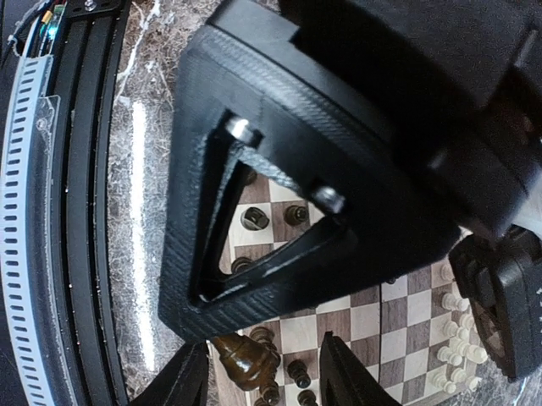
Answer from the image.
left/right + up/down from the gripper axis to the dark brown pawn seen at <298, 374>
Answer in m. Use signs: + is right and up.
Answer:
(0.027, -0.115)
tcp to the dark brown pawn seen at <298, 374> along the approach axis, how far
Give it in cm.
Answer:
5.8
